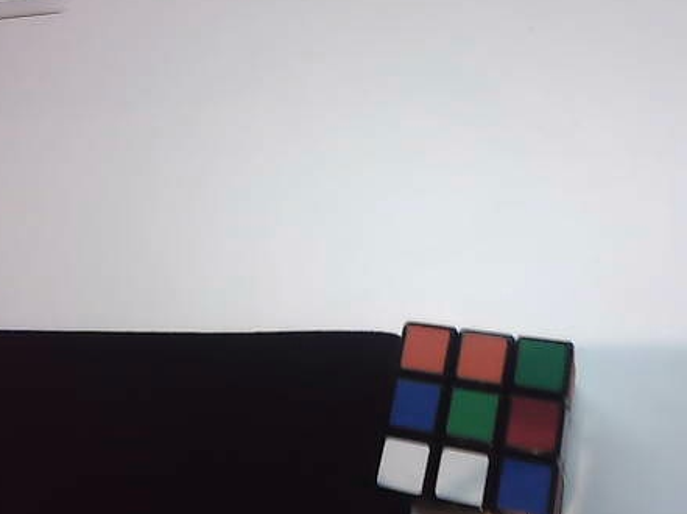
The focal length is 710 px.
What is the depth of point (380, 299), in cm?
31.4
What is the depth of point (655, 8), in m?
0.330
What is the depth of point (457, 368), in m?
0.235
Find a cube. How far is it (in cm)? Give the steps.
Position in the image: (480, 421)
Opposite edges: (467, 509), (489, 334)
Apparent span = √((489 − 467)² + (509 − 334)²) = 176 px
Physical span ≈ 5.7 cm
Depth = focal length × physical span ÷ apparent span = 710 × 5.7 ÷ 176 = 23.0 cm
